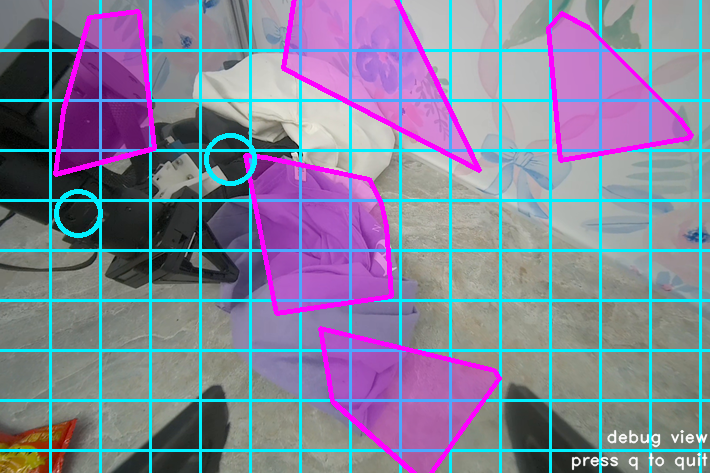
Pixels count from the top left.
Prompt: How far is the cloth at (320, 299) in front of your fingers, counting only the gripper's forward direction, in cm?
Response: 18 cm.

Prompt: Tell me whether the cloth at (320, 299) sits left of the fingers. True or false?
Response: True.

